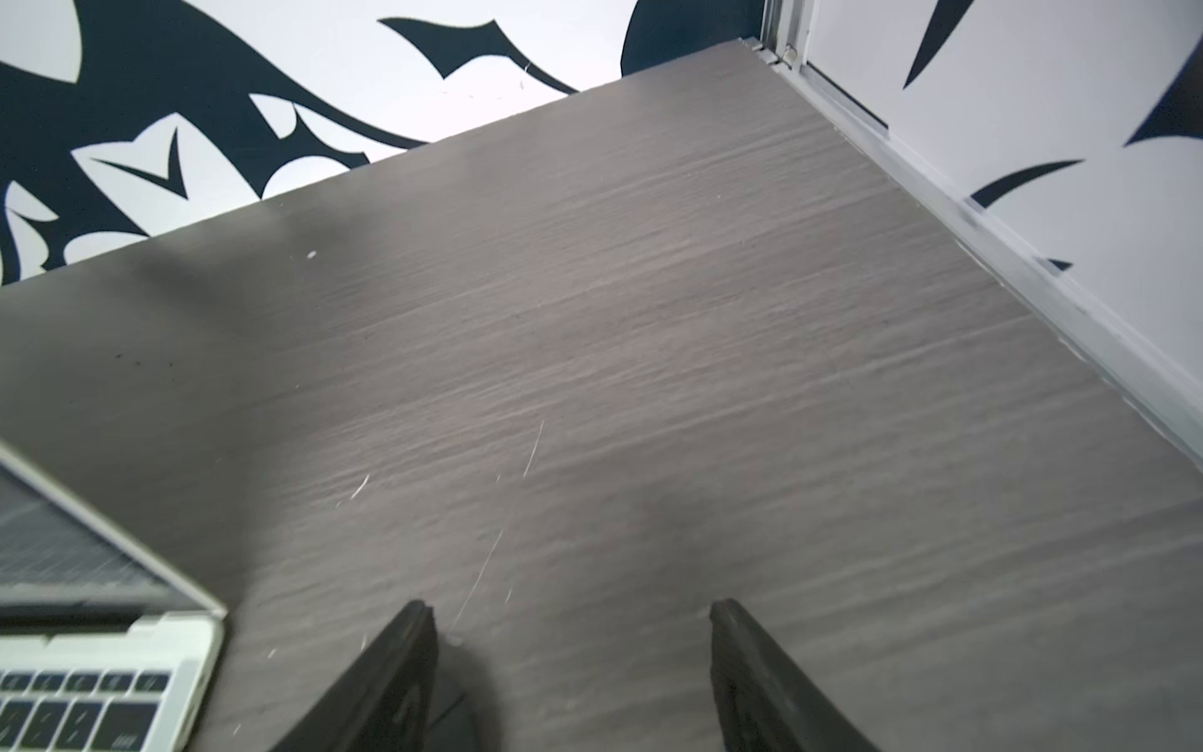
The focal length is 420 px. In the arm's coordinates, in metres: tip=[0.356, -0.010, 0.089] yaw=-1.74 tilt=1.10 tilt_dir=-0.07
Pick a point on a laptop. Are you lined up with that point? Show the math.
Laptop: at (110, 628)
Where the gripper would land, going straight down: (619, 654)
Offset right in the picture ≈ -0.231 m
Offset up in the picture ≈ 0.010 m
Picture right, in the arm's axes = (cos(yaw), sin(yaw)) = (cos(-1.74), sin(-1.74)) = (-0.168, -0.986)
Picture up, in the arm's axes = (-sin(yaw), cos(yaw)) = (0.986, -0.168)
Move = offset right · picture right + offset up · picture up = -0.231 · (-0.168, -0.986) + 0.010 · (0.986, -0.168) = (0.049, 0.226) m
New position = tip + move = (0.356, -0.010) + (0.049, 0.226) = (0.405, 0.216) m
Distance to move = √(0.049² + 0.226²) = 0.231 m
Lined up (within 0.02 m)? 0.231 ≥ 0.02, so no
